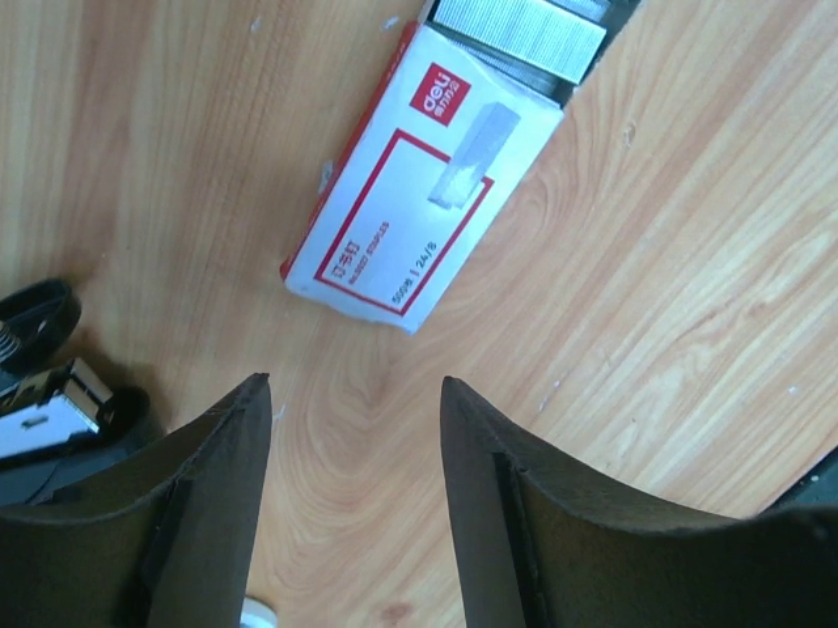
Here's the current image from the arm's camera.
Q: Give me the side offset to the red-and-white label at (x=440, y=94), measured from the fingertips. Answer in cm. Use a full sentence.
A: To be in line with the red-and-white label at (x=440, y=94), the fingertips should slide 1.9cm to the right.
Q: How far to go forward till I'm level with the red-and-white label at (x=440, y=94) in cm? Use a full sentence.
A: The approach depth from the fingertips to the red-and-white label at (x=440, y=94) is about 3.4cm.
